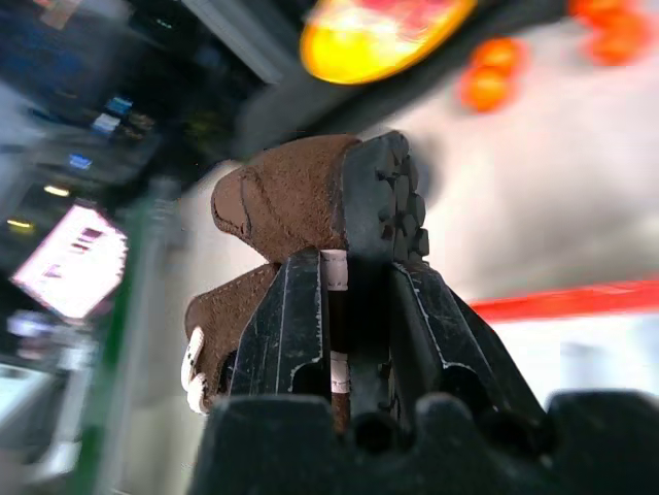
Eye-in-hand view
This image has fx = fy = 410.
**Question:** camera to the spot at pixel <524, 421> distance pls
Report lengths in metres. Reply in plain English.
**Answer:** In camera coordinates, the spot at pixel <524, 421> has a depth of 0.058 meters.

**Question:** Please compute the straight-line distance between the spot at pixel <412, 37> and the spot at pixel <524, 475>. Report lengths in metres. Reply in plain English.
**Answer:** distance from the spot at pixel <412, 37> to the spot at pixel <524, 475> is roughly 0.337 meters

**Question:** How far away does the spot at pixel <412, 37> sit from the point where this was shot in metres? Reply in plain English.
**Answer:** The distance from the camera to the spot at pixel <412, 37> is 0.321 meters.

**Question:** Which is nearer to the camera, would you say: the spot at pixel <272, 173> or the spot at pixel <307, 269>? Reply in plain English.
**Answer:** Of the spot at pixel <272, 173> and the spot at pixel <307, 269>, the lower depth value goes to the spot at pixel <307, 269>.

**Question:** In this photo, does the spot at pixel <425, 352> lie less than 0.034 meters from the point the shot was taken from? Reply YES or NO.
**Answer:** NO

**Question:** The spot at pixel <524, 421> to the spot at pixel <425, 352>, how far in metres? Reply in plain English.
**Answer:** The distance separating the spot at pixel <524, 421> and the spot at pixel <425, 352> is roughly 0.017 meters.

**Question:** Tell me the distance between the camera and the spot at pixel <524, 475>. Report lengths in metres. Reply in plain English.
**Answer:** In this image, the depth of the spot at pixel <524, 475> is roughly 0.050 meters.

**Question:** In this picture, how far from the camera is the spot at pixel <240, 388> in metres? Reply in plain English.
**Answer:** The spot at pixel <240, 388> is at a depth of 0.062 meters.

